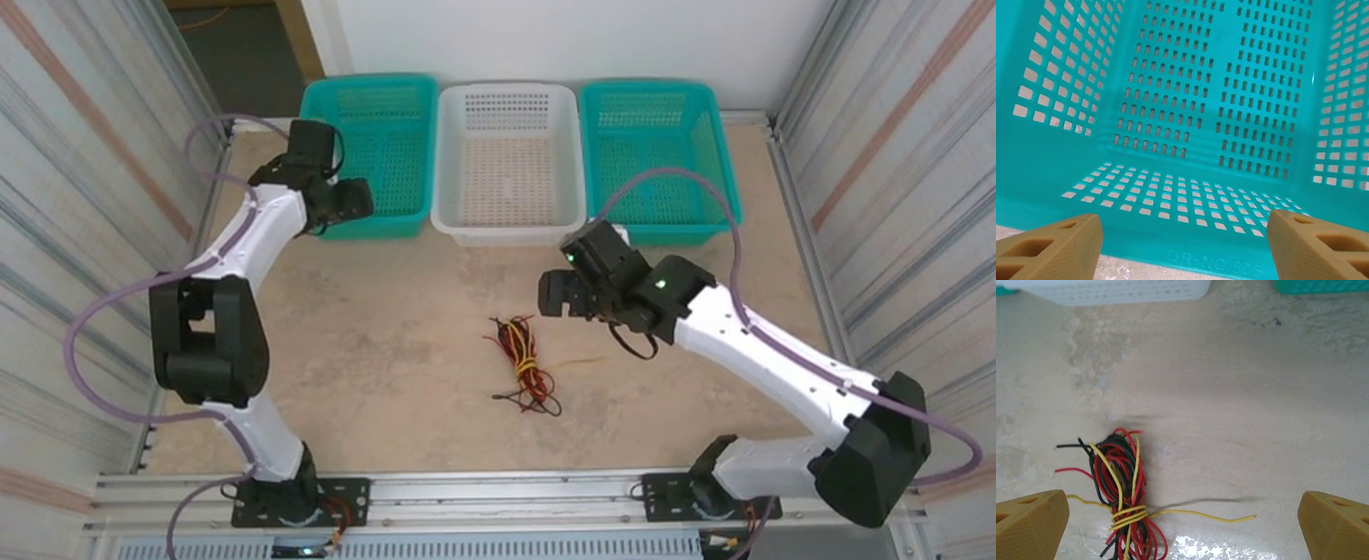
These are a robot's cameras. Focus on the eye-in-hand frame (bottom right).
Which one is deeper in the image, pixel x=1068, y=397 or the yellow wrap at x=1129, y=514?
Of the yellow wrap at x=1129, y=514 and pixel x=1068, y=397, the more remote from the camera is pixel x=1068, y=397.
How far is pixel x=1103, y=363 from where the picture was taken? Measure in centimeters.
In this image, the depth of pixel x=1103, y=363 is roughly 28.7 cm.
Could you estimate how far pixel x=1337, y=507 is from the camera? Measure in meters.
Along the camera's viewing axis, pixel x=1337, y=507 is 0.075 m out.
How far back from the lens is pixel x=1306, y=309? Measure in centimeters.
Seen from the camera, pixel x=1306, y=309 lies at a depth of 24.7 cm.
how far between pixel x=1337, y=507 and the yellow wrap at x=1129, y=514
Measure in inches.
A straight line from pixel x=1337, y=507 to the yellow wrap at x=1129, y=514 would be 7.8 in long.
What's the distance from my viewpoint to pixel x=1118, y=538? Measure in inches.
Relative to the camera, pixel x=1118, y=538 sits at a depth of 8.8 in.
